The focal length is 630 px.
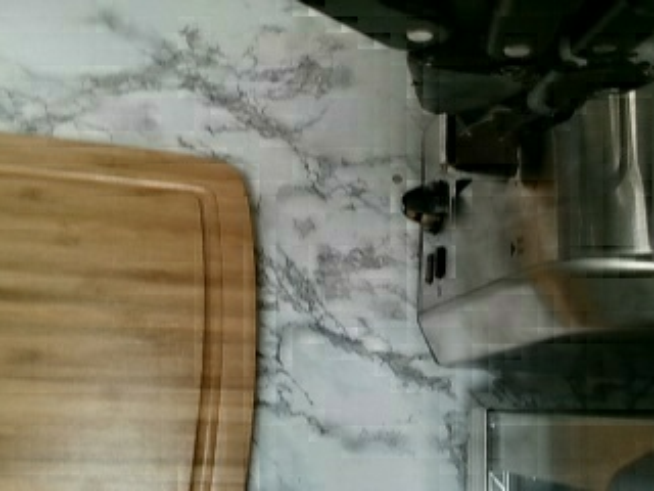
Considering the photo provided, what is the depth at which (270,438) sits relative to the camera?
335 millimetres

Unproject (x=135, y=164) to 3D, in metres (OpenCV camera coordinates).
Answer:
(-0.100, -0.043, 0.341)

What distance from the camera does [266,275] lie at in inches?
14.01

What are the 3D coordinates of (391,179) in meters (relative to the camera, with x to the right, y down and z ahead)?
(0.039, -0.040, 0.379)

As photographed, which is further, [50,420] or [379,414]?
[379,414]

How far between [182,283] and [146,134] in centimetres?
9.3

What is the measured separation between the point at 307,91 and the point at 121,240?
14.0cm

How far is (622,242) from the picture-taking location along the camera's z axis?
0.195m

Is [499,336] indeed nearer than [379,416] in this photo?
Yes

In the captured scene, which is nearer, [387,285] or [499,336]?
[499,336]

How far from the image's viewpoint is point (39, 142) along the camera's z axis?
0.337 m

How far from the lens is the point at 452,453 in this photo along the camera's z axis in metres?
0.347

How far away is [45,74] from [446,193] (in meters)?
0.233

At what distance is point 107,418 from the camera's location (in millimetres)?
311

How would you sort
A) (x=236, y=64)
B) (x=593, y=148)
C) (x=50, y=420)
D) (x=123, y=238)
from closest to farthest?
(x=593, y=148) → (x=50, y=420) → (x=123, y=238) → (x=236, y=64)

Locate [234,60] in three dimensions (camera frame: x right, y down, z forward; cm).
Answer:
(-5.5, -11.1, 38.2)

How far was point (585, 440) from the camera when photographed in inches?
8.99

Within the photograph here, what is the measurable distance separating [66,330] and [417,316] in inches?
6.93

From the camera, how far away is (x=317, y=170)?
37.4 cm

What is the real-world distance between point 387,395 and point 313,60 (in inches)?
8.10

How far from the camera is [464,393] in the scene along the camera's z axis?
1.169ft

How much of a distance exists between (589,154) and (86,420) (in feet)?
0.830

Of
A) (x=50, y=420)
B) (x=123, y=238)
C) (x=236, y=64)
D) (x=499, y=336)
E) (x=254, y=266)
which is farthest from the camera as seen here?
(x=236, y=64)
